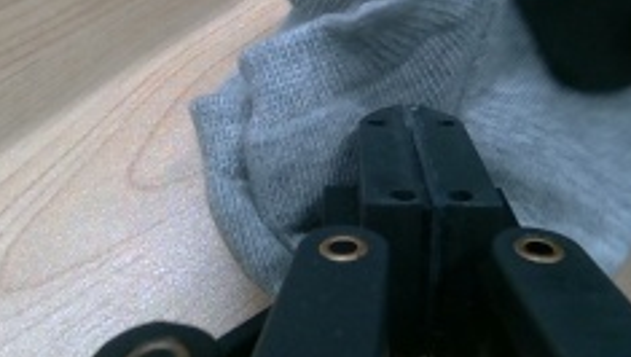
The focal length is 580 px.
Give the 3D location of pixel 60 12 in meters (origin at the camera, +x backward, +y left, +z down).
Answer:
(-0.148, 0.065, -0.042)

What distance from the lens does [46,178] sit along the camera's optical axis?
125 millimetres

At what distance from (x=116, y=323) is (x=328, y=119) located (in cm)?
5.6

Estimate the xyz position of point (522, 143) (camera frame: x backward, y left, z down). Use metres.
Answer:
(-0.096, -0.035, -0.006)

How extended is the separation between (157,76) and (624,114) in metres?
0.100

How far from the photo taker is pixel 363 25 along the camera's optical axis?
0.089m

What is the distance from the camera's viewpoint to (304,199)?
0.282 ft

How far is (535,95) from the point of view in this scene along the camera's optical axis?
0.096 meters

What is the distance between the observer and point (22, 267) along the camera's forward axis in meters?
0.115

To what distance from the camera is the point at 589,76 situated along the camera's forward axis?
0.304ft

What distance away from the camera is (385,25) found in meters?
0.089

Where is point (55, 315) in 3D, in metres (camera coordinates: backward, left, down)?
(-0.111, 0.047, 0.024)

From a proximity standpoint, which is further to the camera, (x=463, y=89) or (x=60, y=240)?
(x=60, y=240)

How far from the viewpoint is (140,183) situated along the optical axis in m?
0.124

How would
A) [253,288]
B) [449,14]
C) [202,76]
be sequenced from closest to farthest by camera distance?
[449,14]
[253,288]
[202,76]

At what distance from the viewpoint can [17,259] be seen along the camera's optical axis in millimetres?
116

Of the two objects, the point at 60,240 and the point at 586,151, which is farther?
the point at 60,240

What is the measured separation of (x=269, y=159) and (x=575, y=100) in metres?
0.053

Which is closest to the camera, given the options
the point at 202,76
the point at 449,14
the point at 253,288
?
the point at 449,14

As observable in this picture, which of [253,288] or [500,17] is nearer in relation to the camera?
[500,17]

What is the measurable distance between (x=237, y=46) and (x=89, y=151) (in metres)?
0.042

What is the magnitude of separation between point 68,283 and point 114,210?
0.052 feet

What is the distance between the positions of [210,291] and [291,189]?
0.121ft
